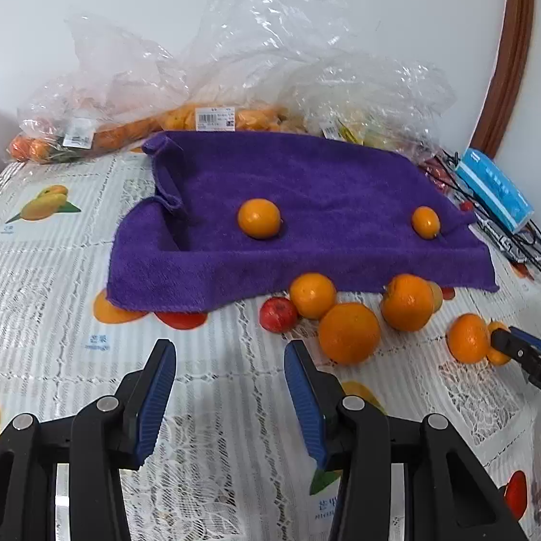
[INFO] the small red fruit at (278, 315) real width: 2.5 centimetres.
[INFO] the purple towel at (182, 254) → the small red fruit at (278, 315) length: 7.1 centimetres.
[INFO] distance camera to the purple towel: 18.0 centimetres.
